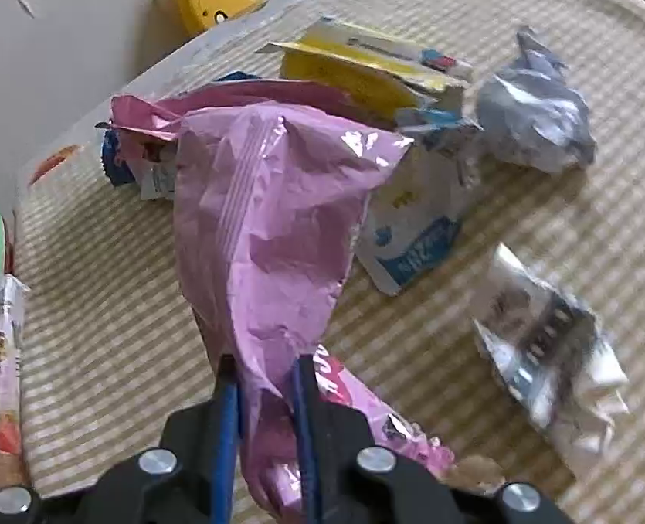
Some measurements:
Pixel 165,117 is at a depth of 27 centimetres.
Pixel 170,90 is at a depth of 38 centimetres.
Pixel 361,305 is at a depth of 24 centimetres.
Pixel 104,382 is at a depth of 25 centimetres.
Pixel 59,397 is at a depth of 25 centimetres.
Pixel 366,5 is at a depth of 36 centimetres.
